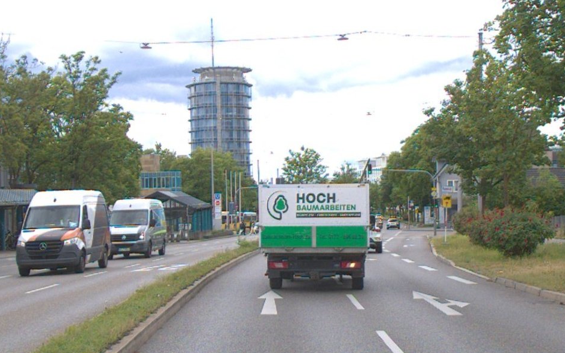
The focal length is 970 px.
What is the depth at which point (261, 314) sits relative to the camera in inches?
591

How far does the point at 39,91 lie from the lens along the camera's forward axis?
8016cm

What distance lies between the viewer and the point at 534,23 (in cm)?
2264

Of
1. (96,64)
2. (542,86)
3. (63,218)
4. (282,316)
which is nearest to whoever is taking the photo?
(282,316)

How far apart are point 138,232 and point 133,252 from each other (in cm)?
87

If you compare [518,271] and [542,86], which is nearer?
[542,86]

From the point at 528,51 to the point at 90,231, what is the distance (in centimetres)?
1599

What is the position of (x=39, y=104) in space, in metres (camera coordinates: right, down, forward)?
(-20.01, -5.63, 79.83)

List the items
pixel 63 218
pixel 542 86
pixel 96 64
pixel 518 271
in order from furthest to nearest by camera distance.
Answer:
1. pixel 96 64
2. pixel 63 218
3. pixel 518 271
4. pixel 542 86

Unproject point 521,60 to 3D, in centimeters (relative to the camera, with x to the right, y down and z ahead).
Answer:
(540, -250, 2190)

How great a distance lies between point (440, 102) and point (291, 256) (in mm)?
32614

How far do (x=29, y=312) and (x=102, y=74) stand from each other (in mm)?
61409

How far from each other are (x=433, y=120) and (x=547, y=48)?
26941 mm

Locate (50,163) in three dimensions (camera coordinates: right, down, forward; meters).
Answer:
(-18.70, -1.04, 77.94)

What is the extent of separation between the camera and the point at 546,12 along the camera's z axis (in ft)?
74.5

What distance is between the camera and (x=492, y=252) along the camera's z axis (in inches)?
1328

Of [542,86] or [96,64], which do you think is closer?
[542,86]

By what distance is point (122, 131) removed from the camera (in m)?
73.2

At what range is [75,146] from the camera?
73.4 meters

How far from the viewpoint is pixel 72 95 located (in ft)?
256

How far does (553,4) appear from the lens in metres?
21.2

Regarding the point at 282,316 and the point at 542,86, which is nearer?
the point at 282,316

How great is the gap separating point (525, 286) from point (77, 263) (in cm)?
1532
